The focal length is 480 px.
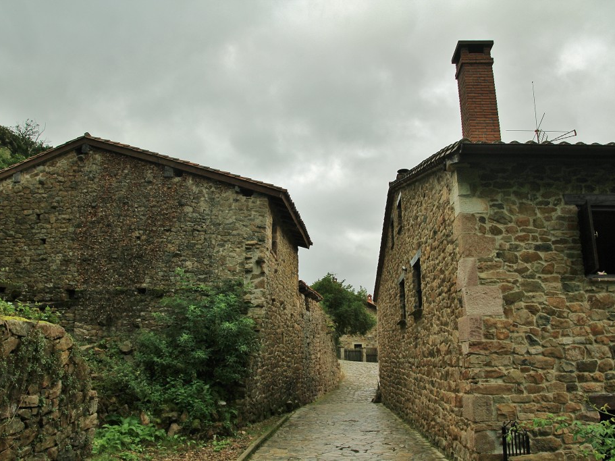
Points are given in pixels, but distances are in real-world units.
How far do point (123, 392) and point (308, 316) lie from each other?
9.67m

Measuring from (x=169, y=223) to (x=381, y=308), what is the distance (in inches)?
394

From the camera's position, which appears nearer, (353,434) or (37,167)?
(353,434)

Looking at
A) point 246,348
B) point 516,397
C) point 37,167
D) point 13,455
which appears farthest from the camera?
point 37,167

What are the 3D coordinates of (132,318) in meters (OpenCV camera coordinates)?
(-3.76, 1.89, 10.33)

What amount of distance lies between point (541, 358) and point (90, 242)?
940cm

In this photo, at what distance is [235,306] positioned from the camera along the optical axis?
9932mm

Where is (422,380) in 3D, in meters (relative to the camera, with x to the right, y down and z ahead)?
(2.22, 2.88, 9.14)

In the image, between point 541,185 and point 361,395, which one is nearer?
point 541,185

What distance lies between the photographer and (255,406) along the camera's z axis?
1006 cm

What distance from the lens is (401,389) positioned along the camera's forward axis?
38.9 ft

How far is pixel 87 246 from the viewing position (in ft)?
35.8

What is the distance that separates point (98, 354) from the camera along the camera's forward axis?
9774 millimetres

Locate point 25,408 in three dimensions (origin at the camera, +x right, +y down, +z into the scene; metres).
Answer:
(-2.73, 1.72, 4.66)

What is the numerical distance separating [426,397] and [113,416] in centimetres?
546

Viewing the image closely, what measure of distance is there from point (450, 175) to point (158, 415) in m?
6.31

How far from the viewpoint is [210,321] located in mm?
9564

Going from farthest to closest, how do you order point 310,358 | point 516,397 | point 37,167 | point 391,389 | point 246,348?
point 310,358 > point 391,389 > point 37,167 > point 246,348 > point 516,397

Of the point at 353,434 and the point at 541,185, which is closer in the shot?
the point at 541,185

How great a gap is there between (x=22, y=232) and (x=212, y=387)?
6.00m

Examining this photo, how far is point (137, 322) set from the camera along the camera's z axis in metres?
10.3

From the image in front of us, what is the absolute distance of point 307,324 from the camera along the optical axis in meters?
17.0

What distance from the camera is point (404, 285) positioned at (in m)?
11.8
